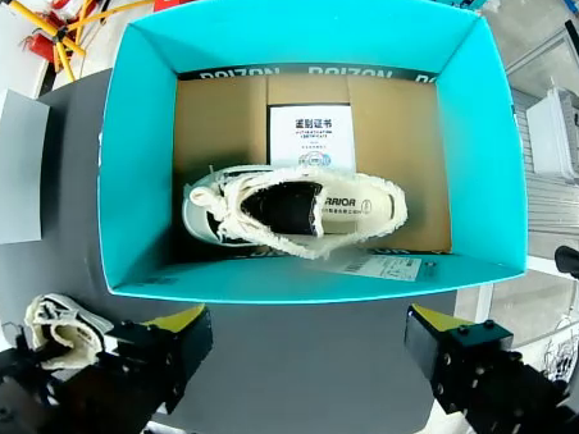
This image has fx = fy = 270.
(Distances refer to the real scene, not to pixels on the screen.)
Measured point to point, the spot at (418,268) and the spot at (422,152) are 6.8 inches apart.
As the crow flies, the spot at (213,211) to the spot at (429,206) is 10.9 inches.
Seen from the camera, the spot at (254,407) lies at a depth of 14.1 inches.
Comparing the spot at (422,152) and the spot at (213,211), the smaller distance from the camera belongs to the spot at (213,211).
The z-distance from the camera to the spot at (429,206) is 13.0 inches.
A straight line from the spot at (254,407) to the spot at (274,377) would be 3.2 inches long.
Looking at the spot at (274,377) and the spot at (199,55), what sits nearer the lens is the spot at (199,55).
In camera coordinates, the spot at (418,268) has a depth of 9.7 inches.
